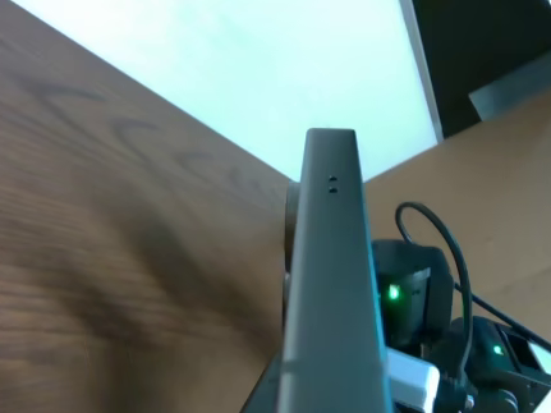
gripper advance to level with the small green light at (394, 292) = 5.9in
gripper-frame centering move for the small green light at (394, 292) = 1.6in to the right; 3.1in down
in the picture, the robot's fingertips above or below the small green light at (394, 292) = below
